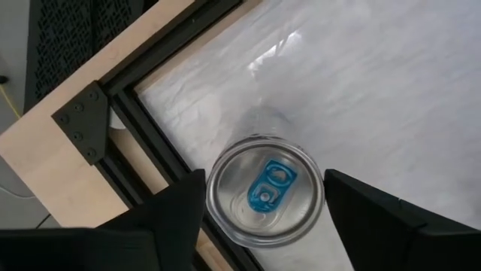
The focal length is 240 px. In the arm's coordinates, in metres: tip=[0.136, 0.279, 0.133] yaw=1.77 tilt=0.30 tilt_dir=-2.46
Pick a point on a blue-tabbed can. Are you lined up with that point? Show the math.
Blue-tabbed can: at (264, 197)
Where the gripper would land: (266, 180)
Error right in the image ≈ 0.000 m
Error up in the image ≈ -0.005 m
Image right, in the arm's axes = (cos(yaw), sin(yaw)) = (cos(1.77), sin(1.77)) = (-0.198, 0.980)
Image up, in the arm's axes = (-sin(yaw), cos(yaw)) = (-0.980, -0.198)
Move = error right × image right + error up × image up = 0.000 × (-0.198, 0.980) + (-0.005) × (-0.980, -0.198) = (0.005, 0.001) m
Goal = tip + move = (0.136, 0.279) + (0.005, 0.001) = (0.141, 0.280) m
Distance to move = √(0.005² + 0.001²) = 0.005 m
Lined up (within 0.02 m)? 0.005 < 0.02, so yes
